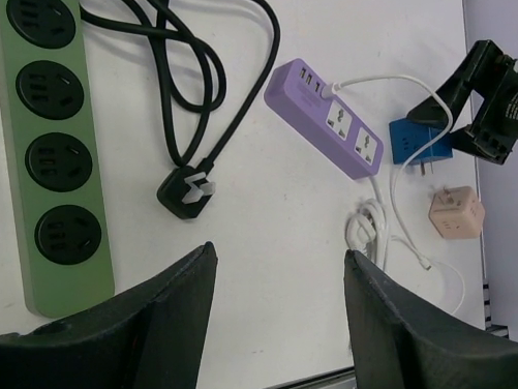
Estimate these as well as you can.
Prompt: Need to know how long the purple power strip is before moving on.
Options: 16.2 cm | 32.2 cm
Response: 16.2 cm

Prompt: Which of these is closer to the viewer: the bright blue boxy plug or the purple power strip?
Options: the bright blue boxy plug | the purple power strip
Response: the purple power strip

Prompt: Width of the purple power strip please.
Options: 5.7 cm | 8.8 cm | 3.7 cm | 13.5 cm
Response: 5.7 cm

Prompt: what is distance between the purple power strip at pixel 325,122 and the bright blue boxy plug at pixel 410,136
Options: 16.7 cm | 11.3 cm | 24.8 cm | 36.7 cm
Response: 16.7 cm

